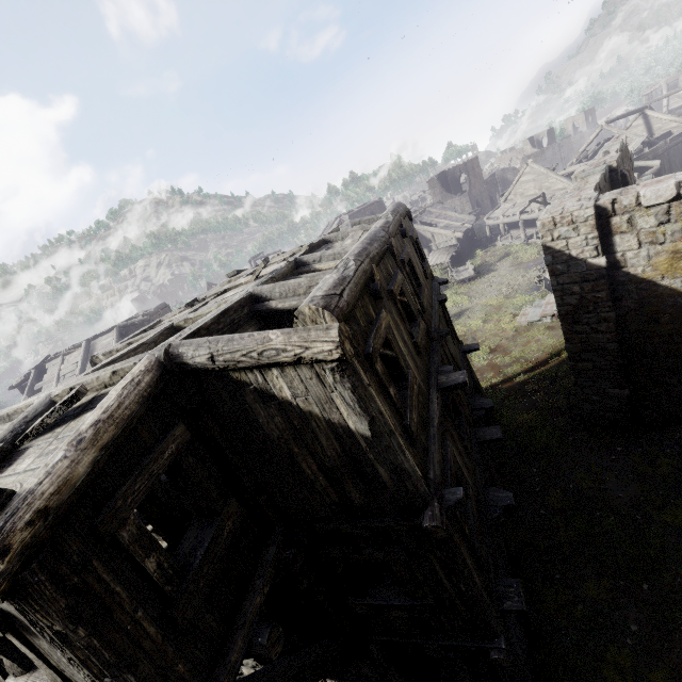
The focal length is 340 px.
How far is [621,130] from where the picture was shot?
31.5 m

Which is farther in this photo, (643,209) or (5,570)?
(643,209)

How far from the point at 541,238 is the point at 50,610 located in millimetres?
11555

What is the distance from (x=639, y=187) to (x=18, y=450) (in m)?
13.0

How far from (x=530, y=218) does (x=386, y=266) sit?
30.7 m

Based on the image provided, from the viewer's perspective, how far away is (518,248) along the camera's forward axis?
31578 mm

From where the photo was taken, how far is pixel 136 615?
322 centimetres

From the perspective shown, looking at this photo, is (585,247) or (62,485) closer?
(62,485)

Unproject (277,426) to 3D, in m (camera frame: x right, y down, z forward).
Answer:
(-0.80, 1.08, 4.29)

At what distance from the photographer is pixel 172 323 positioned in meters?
7.04

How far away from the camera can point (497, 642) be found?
201 inches

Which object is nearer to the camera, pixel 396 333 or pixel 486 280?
pixel 396 333

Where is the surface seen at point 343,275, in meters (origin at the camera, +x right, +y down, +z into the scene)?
(0.04, -0.90, 4.67)

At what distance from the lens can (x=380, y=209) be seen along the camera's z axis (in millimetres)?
51719

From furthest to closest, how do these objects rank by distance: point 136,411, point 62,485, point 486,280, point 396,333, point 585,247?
1. point 486,280
2. point 585,247
3. point 396,333
4. point 136,411
5. point 62,485

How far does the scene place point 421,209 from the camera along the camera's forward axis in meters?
43.7

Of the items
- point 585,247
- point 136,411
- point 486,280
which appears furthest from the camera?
point 486,280

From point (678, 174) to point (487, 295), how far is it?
18.3 m

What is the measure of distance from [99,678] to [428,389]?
214 inches

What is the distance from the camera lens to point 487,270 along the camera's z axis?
3061cm

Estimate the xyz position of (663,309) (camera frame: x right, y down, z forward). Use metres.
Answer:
(8.40, -0.82, 8.88)

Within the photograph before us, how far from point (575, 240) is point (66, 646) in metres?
11.7

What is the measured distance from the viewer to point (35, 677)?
3471mm
